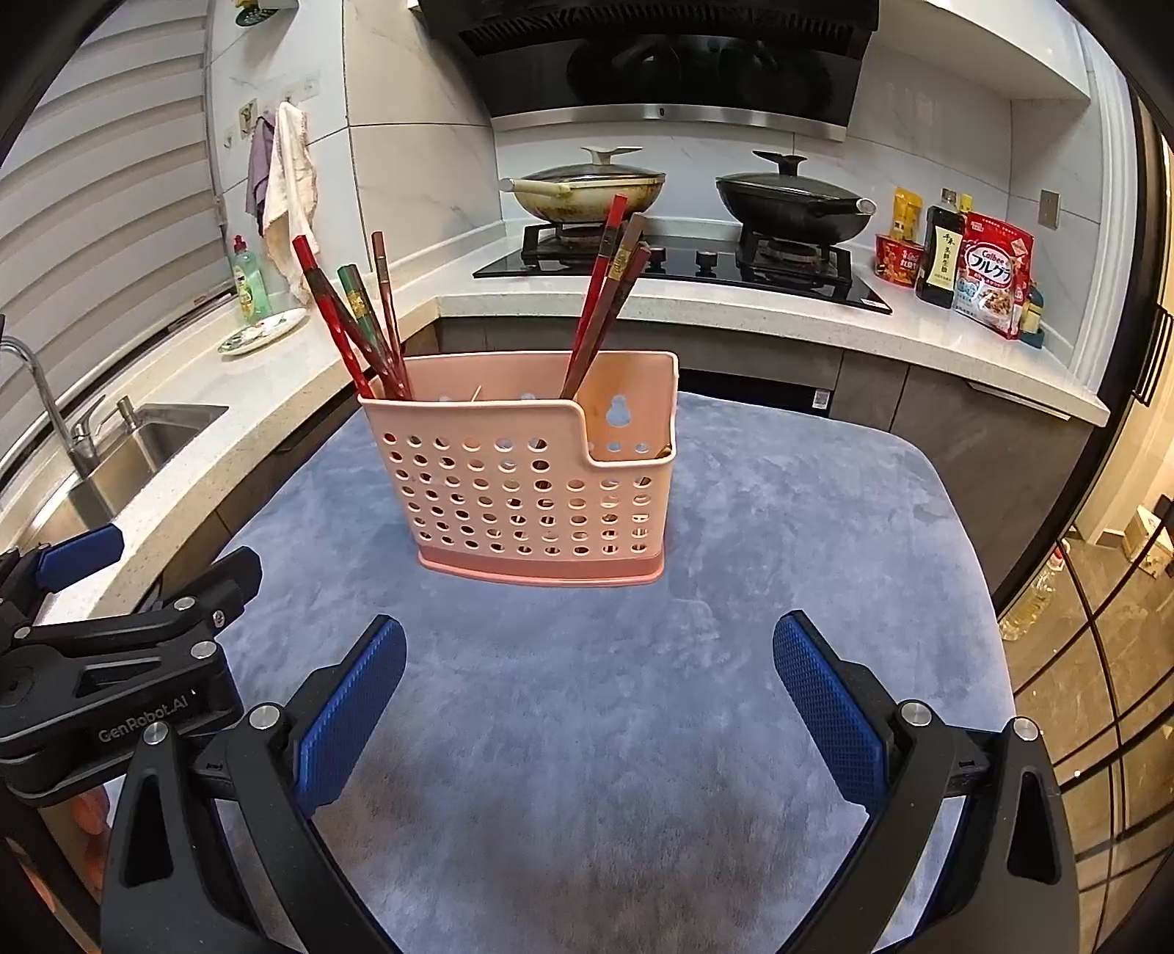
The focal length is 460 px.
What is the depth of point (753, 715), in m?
0.236
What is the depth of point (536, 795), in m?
0.207
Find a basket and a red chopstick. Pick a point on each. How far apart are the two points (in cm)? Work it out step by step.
Basket: pixel (515, 485), depth ≈ 26.5 cm
Red chopstick: pixel (617, 210), depth ≈ 21.5 cm
Difference across the image ≈ 16.1 cm
Depth difference = 26.5 - 21.5 = 5.0 cm
Distance = √(difference across the image² + depth difference²) = √(16.1² + 5.0²) = 16.9 cm
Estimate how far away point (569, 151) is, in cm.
95.5
